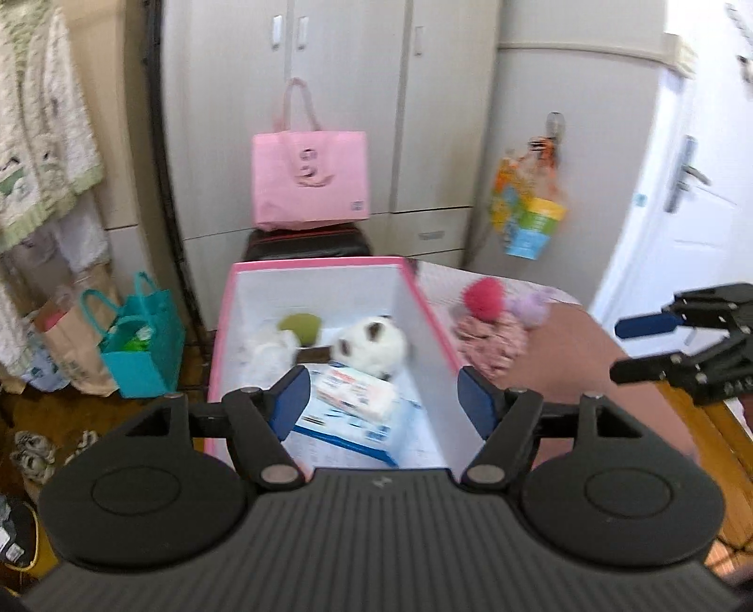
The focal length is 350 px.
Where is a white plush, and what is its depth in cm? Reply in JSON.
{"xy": [372, 347], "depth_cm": 36.5}
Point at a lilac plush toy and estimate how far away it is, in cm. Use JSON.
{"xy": [532, 309], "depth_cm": 45.7}
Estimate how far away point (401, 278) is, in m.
0.425
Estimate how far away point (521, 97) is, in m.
0.968
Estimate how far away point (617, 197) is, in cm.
69.6
